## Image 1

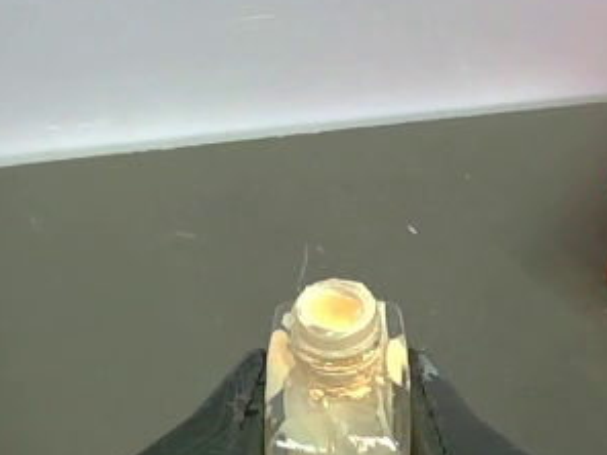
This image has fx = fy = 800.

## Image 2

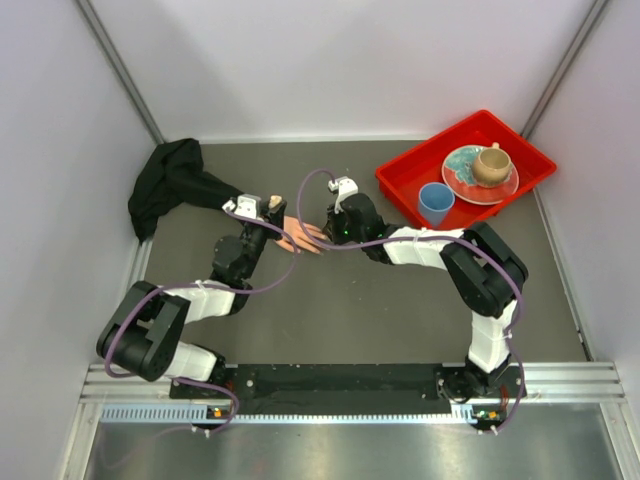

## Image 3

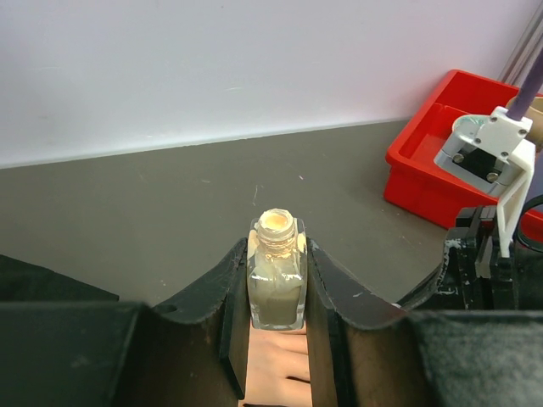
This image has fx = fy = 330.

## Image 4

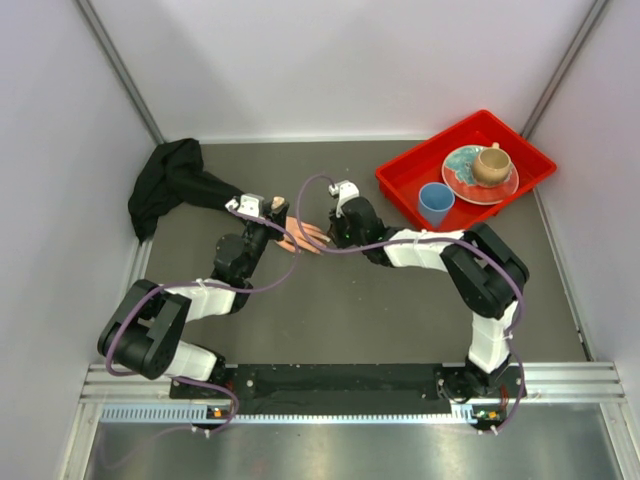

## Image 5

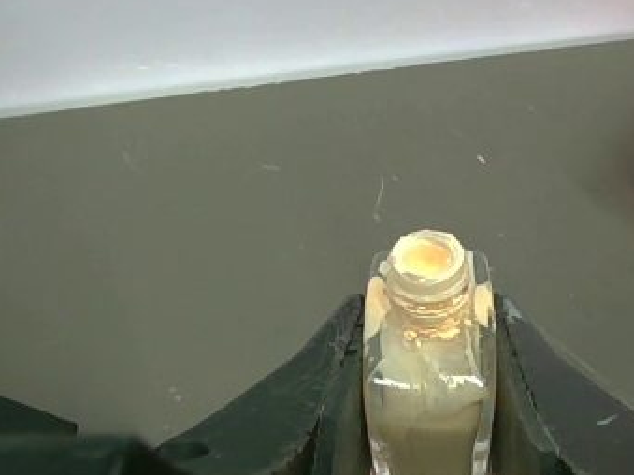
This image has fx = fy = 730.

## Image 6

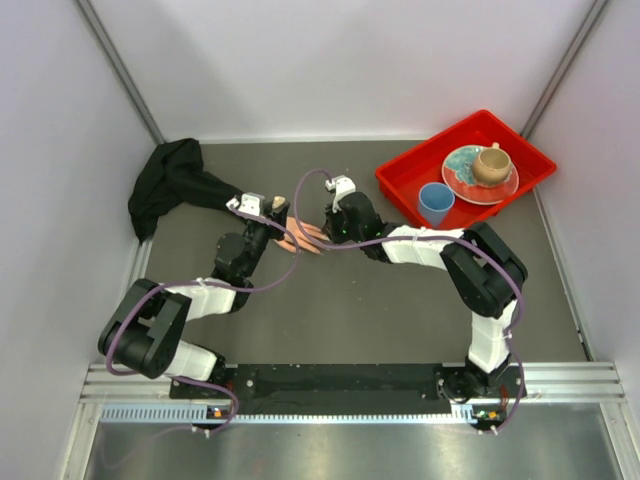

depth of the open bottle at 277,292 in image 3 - 8.8 cm
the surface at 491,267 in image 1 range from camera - 47.3 cm
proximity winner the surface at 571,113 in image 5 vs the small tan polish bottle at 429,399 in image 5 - the small tan polish bottle at 429,399 in image 5
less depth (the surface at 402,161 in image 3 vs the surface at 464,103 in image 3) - the surface at 402,161 in image 3
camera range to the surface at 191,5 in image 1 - 52.9 cm
